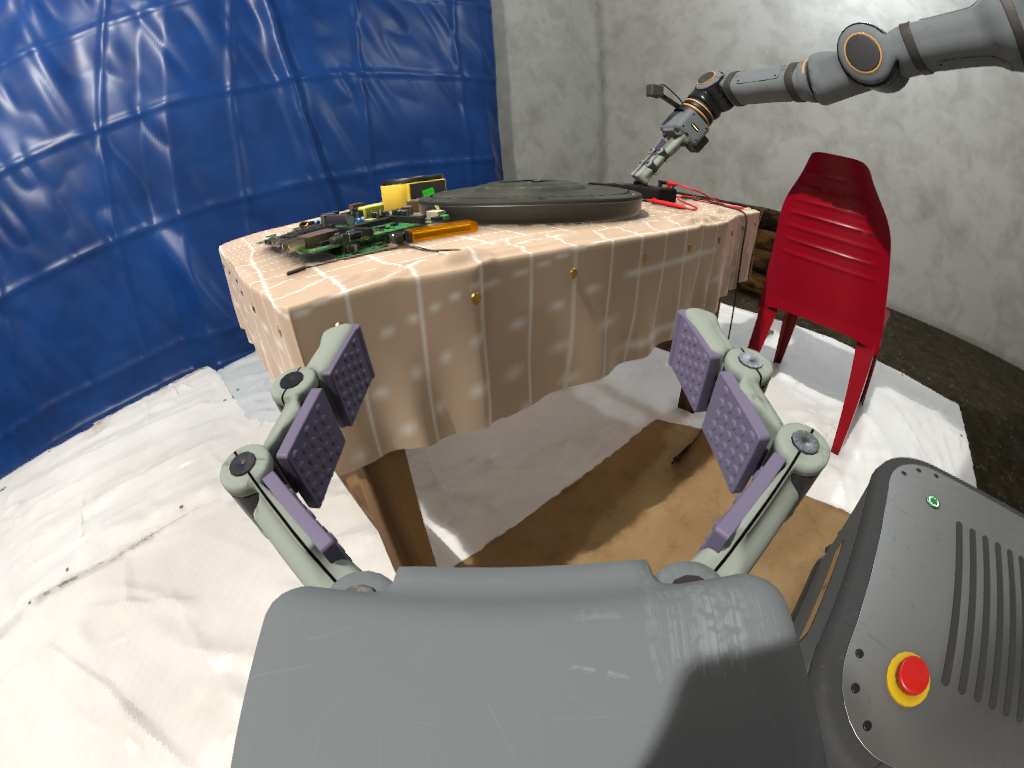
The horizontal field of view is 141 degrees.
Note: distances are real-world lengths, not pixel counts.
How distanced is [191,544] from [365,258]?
26.06 inches

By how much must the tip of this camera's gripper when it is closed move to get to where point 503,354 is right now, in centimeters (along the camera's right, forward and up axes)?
(-0.9, 17.9, 0.8)

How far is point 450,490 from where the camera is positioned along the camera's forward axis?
0.696m

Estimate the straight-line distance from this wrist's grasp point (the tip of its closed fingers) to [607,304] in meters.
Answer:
0.242

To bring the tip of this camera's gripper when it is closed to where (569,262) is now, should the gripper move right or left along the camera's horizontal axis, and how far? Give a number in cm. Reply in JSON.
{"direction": "right", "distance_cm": 4.2}

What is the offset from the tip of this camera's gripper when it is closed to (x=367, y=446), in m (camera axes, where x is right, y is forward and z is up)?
(-0.110, 0.155, -0.061)

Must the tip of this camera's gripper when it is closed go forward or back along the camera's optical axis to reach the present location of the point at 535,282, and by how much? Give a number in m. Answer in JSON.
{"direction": "forward", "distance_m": 0.165}

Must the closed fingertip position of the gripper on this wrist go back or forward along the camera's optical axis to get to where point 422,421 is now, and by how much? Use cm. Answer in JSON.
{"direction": "forward", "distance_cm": 16.3}

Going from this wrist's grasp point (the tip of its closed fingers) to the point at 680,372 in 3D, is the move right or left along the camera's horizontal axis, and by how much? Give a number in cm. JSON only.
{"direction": "right", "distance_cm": 5.3}

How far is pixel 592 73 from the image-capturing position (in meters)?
2.206

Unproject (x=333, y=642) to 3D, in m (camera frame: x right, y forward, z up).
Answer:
(-0.022, 0.042, -0.033)

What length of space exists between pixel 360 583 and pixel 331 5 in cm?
191.8

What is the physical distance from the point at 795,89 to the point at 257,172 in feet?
5.063

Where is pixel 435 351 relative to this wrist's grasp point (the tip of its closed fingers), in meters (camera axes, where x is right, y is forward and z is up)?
(-0.055, 0.143, 0.007)

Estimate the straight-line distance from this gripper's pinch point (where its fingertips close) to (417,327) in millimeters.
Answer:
145

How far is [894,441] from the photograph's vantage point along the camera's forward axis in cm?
70.2

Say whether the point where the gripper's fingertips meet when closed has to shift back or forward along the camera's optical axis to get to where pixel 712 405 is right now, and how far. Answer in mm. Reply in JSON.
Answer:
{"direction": "back", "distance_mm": 30}

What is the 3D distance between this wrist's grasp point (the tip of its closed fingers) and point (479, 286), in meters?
0.146

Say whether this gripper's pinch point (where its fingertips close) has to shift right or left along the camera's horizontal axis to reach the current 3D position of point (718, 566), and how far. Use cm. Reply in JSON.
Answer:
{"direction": "right", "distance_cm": 3.7}

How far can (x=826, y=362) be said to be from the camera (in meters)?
1.036
